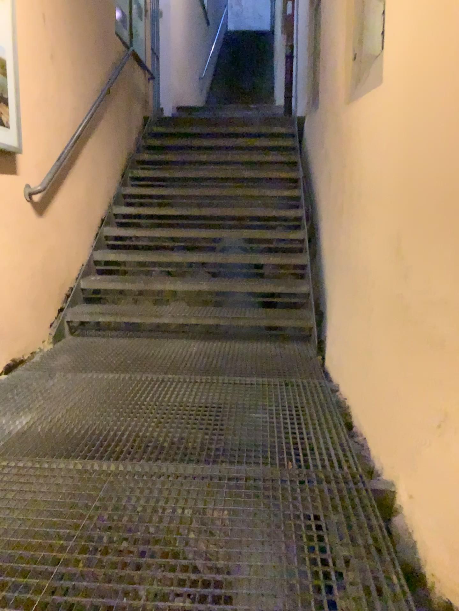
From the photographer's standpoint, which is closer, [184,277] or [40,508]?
[40,508]

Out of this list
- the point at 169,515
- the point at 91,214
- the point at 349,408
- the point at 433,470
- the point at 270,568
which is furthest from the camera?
the point at 91,214

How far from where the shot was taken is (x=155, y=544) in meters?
1.27

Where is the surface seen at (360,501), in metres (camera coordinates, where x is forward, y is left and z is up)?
(1.49, -0.39, -0.59)

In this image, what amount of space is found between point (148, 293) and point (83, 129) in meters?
1.33

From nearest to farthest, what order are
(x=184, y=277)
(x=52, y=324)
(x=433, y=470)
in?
1. (x=433, y=470)
2. (x=52, y=324)
3. (x=184, y=277)

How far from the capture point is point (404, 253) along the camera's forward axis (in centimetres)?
166

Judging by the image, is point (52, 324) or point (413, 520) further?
point (52, 324)

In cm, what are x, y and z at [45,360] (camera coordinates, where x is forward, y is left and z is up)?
(277, 100, -34)

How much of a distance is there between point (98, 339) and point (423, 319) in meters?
2.15

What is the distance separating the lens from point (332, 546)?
50.1 inches

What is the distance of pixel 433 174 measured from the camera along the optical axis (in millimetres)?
1386

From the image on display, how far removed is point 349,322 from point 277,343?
635mm

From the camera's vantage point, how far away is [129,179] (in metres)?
4.80

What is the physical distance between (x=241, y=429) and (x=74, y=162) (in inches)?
94.8

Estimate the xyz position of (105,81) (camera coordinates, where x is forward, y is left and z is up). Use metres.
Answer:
(4.39, 1.06, 1.88)

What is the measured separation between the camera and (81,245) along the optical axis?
371 cm

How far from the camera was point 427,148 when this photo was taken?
1.42m

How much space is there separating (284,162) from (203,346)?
8.71ft

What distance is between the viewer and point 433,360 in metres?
1.38

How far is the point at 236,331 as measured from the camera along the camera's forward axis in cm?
328

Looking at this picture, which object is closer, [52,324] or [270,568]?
[270,568]

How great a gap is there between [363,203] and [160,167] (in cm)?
291
